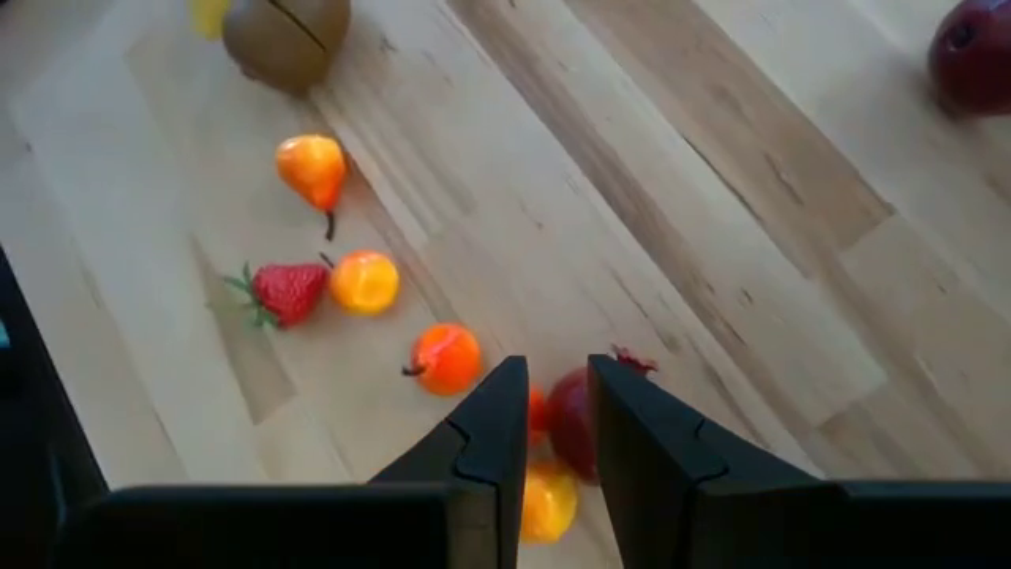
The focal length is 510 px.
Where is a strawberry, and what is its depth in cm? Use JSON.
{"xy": [286, 286], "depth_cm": 24.5}
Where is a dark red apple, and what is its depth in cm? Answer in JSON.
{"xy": [970, 48], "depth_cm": 17.7}
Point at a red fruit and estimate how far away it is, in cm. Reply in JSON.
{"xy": [571, 429], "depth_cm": 19.1}
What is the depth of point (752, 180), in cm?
22.1
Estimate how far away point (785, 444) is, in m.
0.209
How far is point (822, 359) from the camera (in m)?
0.208
